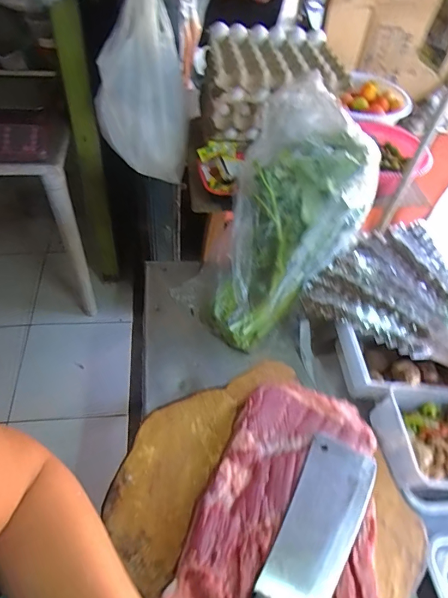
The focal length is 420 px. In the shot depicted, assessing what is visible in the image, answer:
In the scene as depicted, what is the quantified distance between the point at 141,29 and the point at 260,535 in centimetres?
94.0

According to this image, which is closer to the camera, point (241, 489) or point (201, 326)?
point (241, 489)

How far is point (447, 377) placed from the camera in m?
0.739

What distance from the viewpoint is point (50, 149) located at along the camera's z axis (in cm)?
110.6

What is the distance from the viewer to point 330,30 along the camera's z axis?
1.139 m

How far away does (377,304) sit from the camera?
30.40 inches

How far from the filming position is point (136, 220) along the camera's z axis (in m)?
1.459

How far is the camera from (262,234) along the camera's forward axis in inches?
32.41

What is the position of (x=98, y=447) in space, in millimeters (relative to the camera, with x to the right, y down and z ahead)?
(-408, 482, 1353)

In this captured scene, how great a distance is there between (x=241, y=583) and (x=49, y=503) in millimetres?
301

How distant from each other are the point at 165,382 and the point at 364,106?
88.8 centimetres

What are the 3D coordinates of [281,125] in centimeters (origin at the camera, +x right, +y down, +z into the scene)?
(11.9, -36.1, 85.7)

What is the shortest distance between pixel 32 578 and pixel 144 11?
0.946 m

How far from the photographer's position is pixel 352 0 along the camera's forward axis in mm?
1085

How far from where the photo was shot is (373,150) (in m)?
0.821

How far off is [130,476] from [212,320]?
1.153 ft

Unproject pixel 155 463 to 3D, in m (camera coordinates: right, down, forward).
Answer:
(-0.102, 0.243, 0.617)

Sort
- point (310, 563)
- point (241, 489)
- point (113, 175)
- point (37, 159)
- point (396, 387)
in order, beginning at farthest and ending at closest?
point (113, 175) > point (37, 159) > point (396, 387) > point (241, 489) > point (310, 563)

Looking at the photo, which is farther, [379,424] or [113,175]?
[113,175]

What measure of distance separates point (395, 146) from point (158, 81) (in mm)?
616

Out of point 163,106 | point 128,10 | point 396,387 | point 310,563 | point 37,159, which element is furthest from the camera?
point 37,159

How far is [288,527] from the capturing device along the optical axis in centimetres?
54.5

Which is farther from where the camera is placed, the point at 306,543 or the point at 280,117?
the point at 280,117
